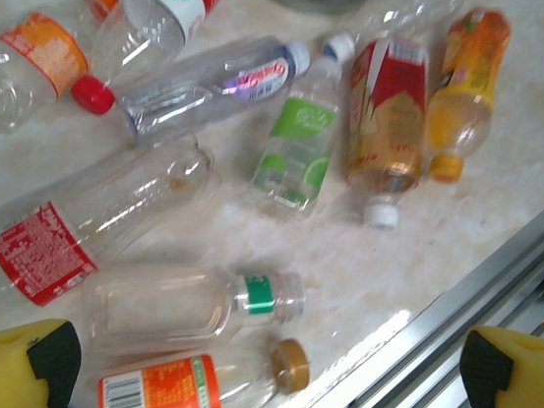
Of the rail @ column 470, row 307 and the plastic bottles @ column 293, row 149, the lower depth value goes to the plastic bottles.
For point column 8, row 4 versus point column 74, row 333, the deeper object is point column 8, row 4.
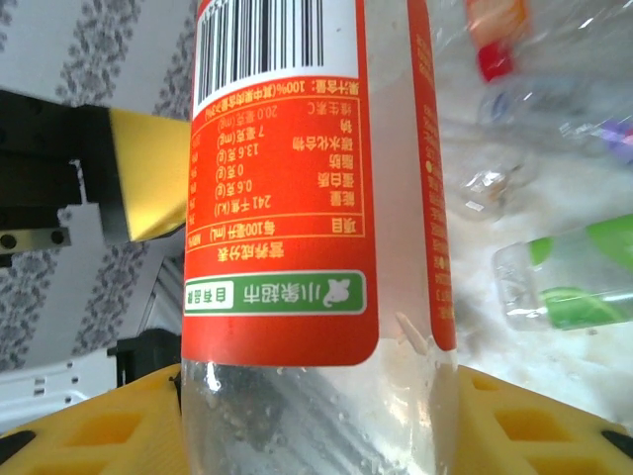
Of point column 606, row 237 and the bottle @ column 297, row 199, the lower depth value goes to the bottle @ column 297, row 199.
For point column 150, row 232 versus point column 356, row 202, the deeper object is point column 150, row 232.
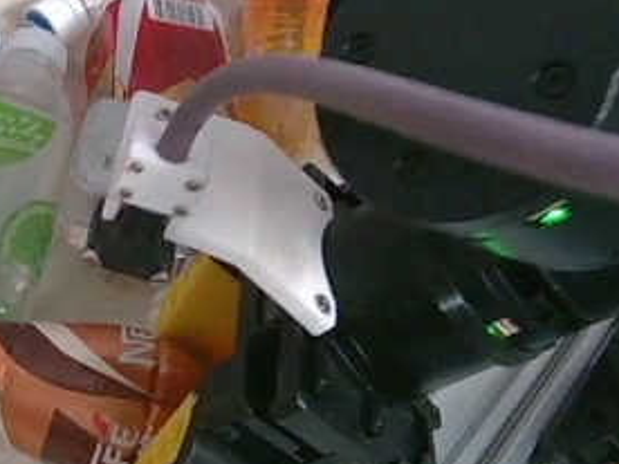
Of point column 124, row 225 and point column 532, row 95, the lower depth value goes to point column 532, row 95.
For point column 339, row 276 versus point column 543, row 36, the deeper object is point column 339, row 276.
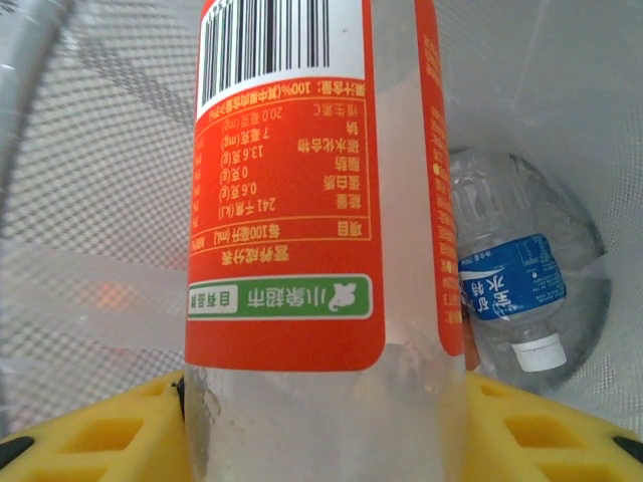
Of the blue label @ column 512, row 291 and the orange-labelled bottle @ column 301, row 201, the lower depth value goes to the orange-labelled bottle.
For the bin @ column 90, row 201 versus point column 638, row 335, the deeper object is point column 638, row 335.
